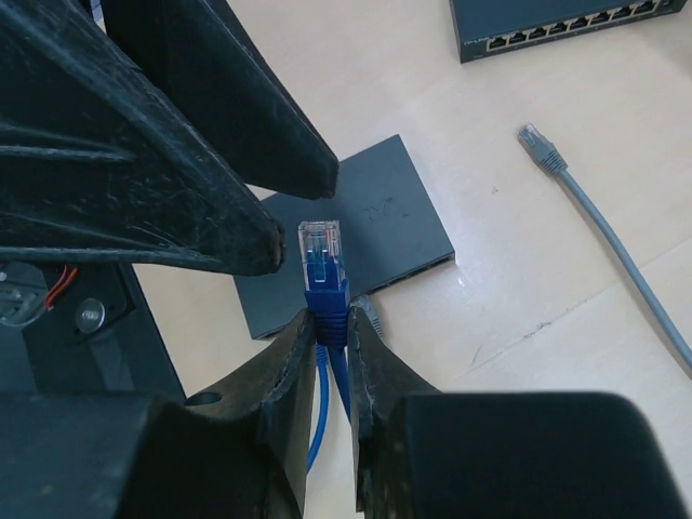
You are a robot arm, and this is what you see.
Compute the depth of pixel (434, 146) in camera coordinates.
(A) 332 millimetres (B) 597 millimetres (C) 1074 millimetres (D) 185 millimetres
(A) 332 millimetres
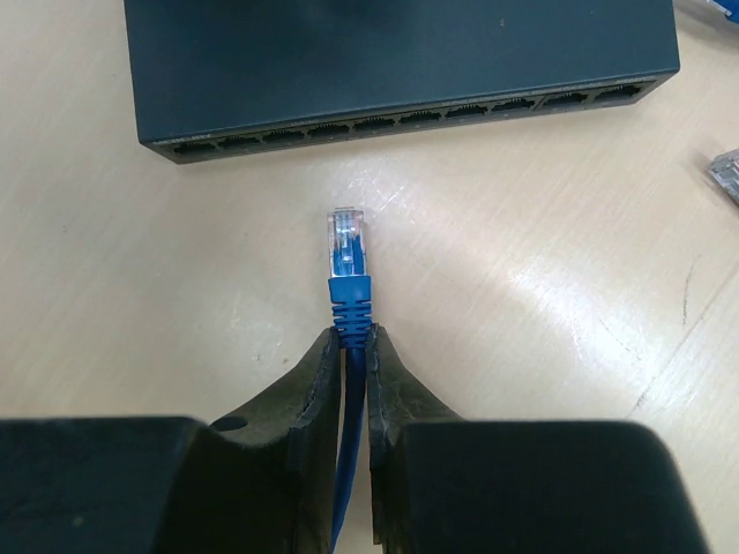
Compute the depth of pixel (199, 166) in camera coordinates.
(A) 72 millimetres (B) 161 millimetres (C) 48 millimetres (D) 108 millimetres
(B) 161 millimetres
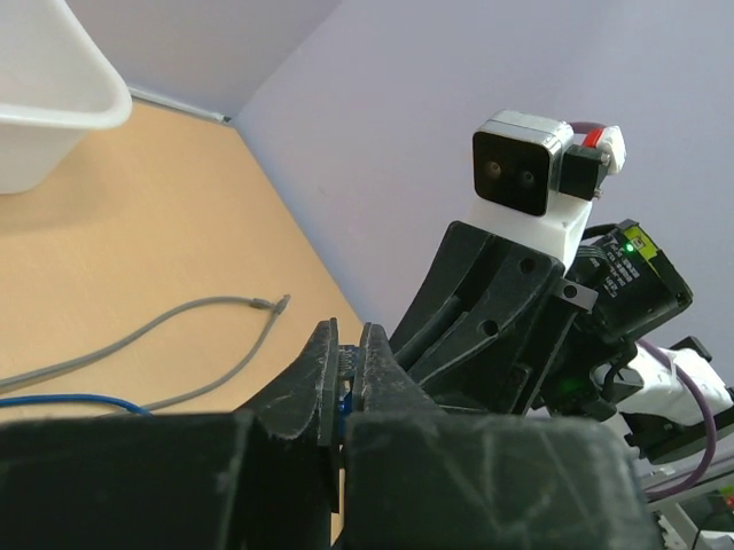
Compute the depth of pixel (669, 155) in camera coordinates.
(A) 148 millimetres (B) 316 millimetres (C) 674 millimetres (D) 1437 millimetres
(C) 674 millimetres
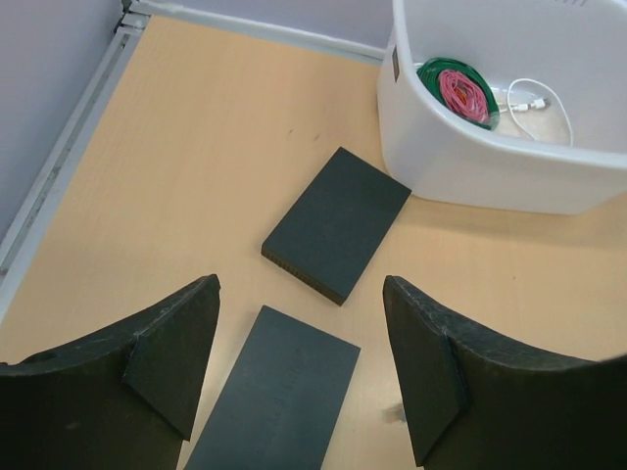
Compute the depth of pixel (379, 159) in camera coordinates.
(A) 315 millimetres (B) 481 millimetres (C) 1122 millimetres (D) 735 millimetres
(B) 481 millimetres
